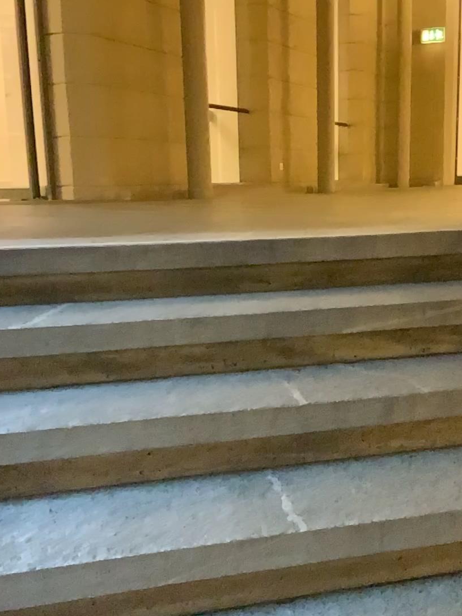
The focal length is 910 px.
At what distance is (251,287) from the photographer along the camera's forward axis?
2.51 metres

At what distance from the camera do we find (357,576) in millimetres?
1690

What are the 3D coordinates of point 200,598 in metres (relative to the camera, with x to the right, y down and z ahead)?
(-0.06, 0.53, 1.63)

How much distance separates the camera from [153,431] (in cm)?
188

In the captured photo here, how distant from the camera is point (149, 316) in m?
2.19

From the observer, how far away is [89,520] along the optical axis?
170 centimetres

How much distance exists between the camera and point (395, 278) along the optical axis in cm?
265

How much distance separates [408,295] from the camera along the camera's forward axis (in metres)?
2.41

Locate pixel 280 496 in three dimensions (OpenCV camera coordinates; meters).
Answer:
(0.10, 0.38, 1.79)

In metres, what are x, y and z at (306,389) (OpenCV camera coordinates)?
(0.17, 0.18, 2.01)

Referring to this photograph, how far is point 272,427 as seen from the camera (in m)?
1.94

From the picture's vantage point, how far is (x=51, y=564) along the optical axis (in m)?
1.52
